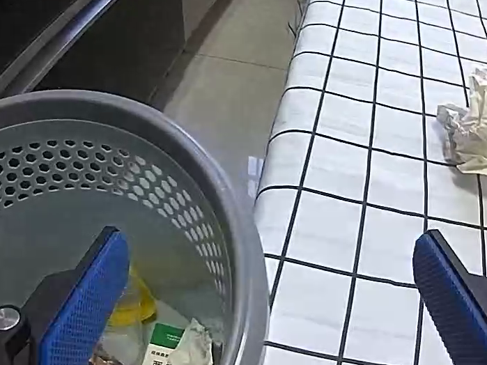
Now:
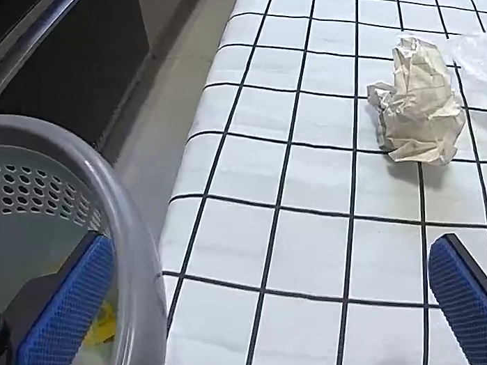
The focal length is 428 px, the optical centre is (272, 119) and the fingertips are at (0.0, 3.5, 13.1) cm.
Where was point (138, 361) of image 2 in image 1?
[253, 334]
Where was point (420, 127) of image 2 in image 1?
out of view
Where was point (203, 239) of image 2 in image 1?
[300, 226]
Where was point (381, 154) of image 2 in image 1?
[447, 166]
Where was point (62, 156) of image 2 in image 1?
[154, 134]
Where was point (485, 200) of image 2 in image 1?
out of view
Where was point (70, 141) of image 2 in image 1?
[162, 119]
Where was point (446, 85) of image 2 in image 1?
out of view
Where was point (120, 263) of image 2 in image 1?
[236, 241]
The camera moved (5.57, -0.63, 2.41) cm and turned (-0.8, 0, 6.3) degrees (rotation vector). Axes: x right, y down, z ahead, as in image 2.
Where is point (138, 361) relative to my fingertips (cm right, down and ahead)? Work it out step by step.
In image 1: (253, 334)
Lens distortion: too large to triangulate
Depth by eye ≈ 14.6 cm
Right of the camera ≈ -5.4 cm
Down from the camera ≈ 9.7 cm
From the fingertips = (right, down, depth) - fingertips = (-5.4, 9.7, 14.6) - (0.0, 3.5, 13.1) = (-5.4, 6.2, 1.5) cm
Between the fingers? no
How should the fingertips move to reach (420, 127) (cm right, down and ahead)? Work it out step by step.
In image 1: out of view, so can't triangulate
Depth by eye ≈ 21.8 cm
Right of the camera ≈ 7.9 cm
Down from the camera ≈ 0.4 cm
From the fingertips = (right, down, depth) - fingertips = (7.9, 0.4, 21.8) - (0.0, 3.5, 13.1) = (7.9, -3.1, 8.7) cm
Between the fingers? no
